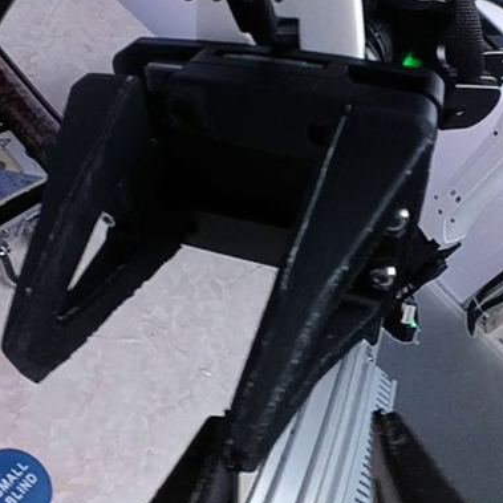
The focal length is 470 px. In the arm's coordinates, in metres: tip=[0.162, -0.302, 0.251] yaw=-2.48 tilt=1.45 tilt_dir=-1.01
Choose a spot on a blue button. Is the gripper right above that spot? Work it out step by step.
Blue button: pixel (13, 482)
Going straight down, the gripper lands: below the picture
Error right in the picture ≈ -0.029 m
Error up in the picture ≈ 0.031 m
Picture right, in the arm's axes = (cos(yaw), sin(yaw)) = (cos(-2.48), sin(-2.48)) = (-0.789, -0.614)
Picture up, in the arm's axes = (-sin(yaw), cos(yaw)) = (0.614, -0.789)
Move = error right × picture right + error up × picture up = -0.029 × (-0.789, -0.614) + 0.031 × (0.614, -0.789) = (0.042, -0.007) m
Goal = tip + move = (0.162, -0.302) + (0.042, -0.007) = (0.204, -0.309) m
Distance to move = √(0.042² + (-0.007)²) = 0.043 m
Lined up (within 0.02 m)? 0.043 ≥ 0.02, so no
